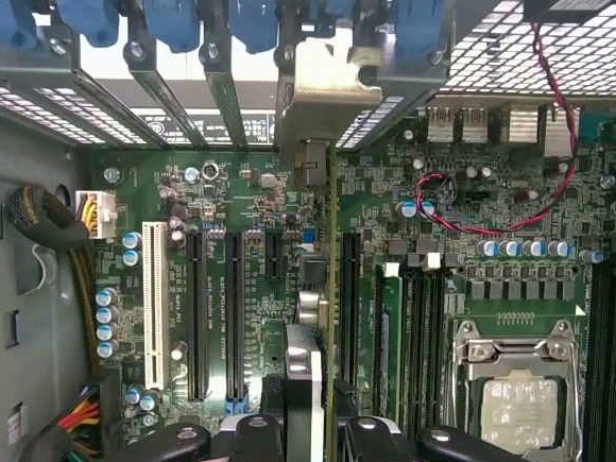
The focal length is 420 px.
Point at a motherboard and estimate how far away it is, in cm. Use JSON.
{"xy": [462, 328], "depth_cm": 23.1}
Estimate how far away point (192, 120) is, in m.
0.168
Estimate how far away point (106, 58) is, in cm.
11.4
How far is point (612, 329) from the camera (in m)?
0.233
